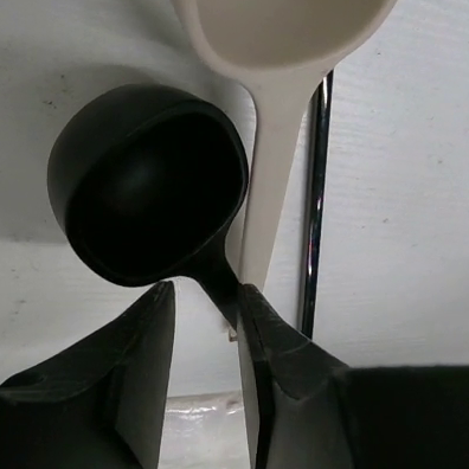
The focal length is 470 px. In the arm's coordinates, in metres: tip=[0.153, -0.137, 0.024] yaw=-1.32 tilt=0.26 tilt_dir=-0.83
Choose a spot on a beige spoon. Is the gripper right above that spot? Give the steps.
Beige spoon: at (270, 19)
Going straight down, the gripper lands at: (201, 290)
Error right in the image ≈ 0.015 m
Error up in the image ≈ 0.084 m
Image right, in the arm's axes = (cos(yaw), sin(yaw)) = (cos(-1.32), sin(-1.32)) = (0.248, -0.969)
Image up, in the arm's axes = (-sin(yaw), cos(yaw)) = (0.969, 0.248)
Move = error right × image right + error up × image up = 0.015 × (0.248, -0.969) + 0.084 × (0.969, 0.248) = (0.085, 0.006) m
New position = tip + move = (0.153, -0.137) + (0.085, 0.006) = (0.238, -0.131) m
Length of the move = √(0.085² + 0.006²) = 0.085 m
Lined up (within 0.02 m)? 0.085 ≥ 0.02, so no
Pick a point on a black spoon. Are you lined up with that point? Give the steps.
Black spoon: at (149, 164)
Going straight down, the gripper lands at: (201, 290)
Error right in the image ≈ -0.012 m
Error up in the image ≈ 0.051 m
Image right, in the arm's axes = (cos(yaw), sin(yaw)) = (cos(-1.32), sin(-1.32)) = (0.248, -0.969)
Image up, in the arm's axes = (-sin(yaw), cos(yaw)) = (0.969, 0.248)
Move = error right × image right + error up × image up = -0.012 × (0.248, -0.969) + 0.051 × (0.969, 0.248) = (0.046, 0.024) m
New position = tip + move = (0.153, -0.137) + (0.046, 0.024) = (0.199, -0.113) m
Length of the move = √(0.046² + 0.024²) = 0.052 m
Lined up (within 0.02 m)? 0.052 ≥ 0.02, so no
